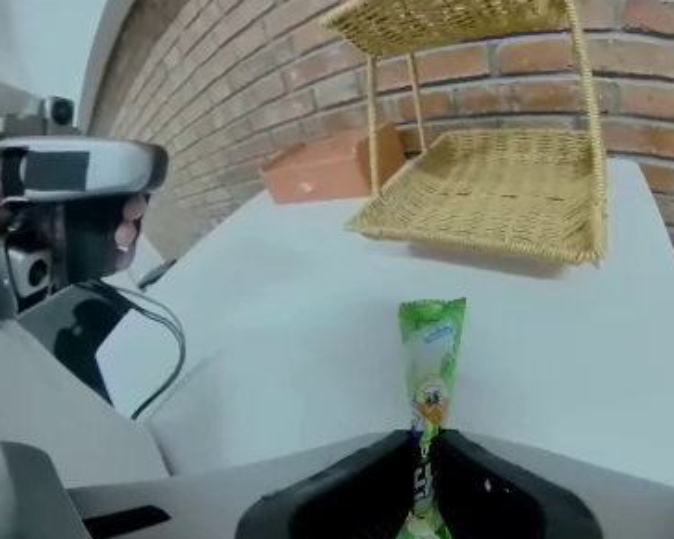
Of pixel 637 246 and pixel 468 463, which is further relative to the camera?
pixel 637 246

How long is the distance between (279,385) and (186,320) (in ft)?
0.77

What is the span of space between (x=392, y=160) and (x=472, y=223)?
0.28 meters

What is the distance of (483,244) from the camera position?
7.01 inches

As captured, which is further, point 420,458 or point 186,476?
point 186,476

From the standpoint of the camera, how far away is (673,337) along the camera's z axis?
9.7 centimetres

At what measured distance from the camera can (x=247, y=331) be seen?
0.31 m

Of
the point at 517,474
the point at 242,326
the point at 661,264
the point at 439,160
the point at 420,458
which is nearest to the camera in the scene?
the point at 517,474

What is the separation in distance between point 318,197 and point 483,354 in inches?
16.31

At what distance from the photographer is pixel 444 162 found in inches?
14.22

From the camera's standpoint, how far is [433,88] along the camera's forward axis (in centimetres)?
40.7

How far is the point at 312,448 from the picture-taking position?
0.17 meters

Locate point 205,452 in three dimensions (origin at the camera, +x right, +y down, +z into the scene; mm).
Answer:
(-120, 148, 213)

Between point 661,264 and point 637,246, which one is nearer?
point 661,264

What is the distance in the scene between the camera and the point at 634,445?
0.08 m

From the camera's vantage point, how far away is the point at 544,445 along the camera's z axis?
10.7 cm

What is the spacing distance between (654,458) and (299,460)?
8.67 inches

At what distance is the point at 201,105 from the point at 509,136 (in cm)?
86.4

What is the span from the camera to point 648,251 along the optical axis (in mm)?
151

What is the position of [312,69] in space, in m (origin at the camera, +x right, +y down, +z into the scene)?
(-0.068, -0.394, 0.520)

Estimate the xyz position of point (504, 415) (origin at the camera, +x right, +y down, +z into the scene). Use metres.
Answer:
(0.094, 0.087, 0.132)

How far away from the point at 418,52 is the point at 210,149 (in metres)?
0.77

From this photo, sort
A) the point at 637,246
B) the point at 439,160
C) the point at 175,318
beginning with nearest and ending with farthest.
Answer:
the point at 637,246 → the point at 439,160 → the point at 175,318
